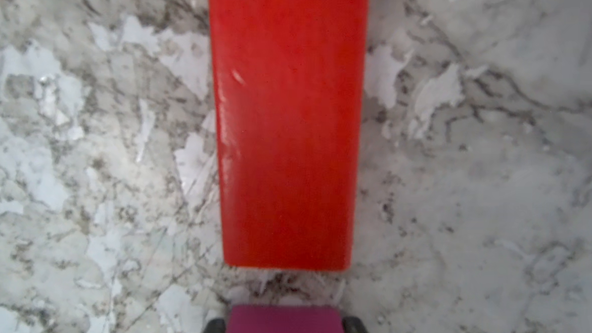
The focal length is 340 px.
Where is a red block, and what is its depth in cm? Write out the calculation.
Position in the image: (288, 1)
Edges: (216, 111), (360, 111)
Size in the image = 360 − 216 = 144 px
Real size ≈ 2.8 cm
Depth = focal length × real size / size in the image = 340 × 2.8 / 144 = 6.6 cm
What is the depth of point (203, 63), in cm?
7.9
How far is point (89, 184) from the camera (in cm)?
8.9
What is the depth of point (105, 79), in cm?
8.1
